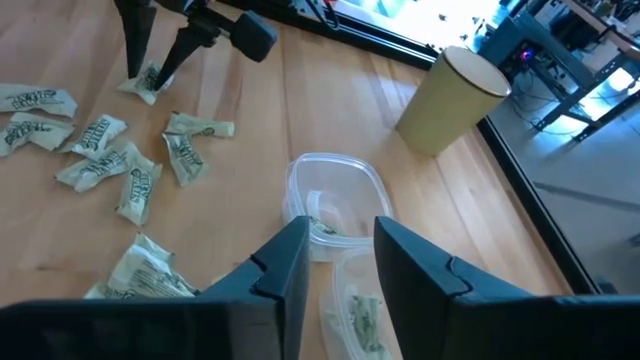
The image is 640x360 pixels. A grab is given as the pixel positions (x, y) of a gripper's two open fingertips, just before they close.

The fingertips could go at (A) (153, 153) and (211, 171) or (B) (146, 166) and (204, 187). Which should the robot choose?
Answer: A

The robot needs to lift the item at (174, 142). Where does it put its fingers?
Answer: [[150, 151], [204, 148]]

